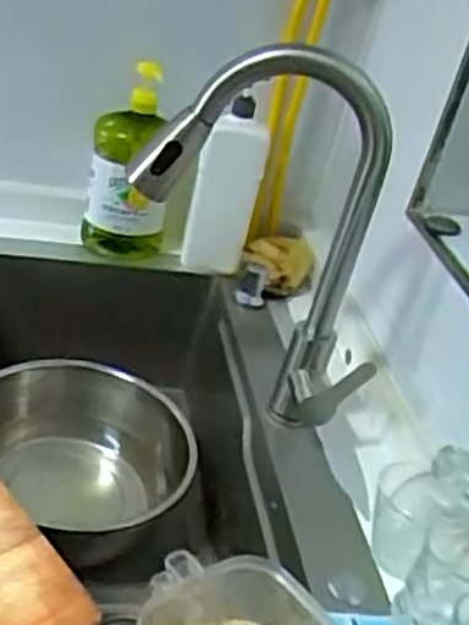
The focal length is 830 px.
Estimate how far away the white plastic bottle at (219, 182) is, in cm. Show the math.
Edges: (248, 89), (207, 273)
Actual size ≈ 25.4 cm
Size in the image = √((248 − 207)² + (273 − 89)²) = 189 px
Distance = focal length × actual size / size in the image = 830 × 25.4 / 189 = 111.5 cm
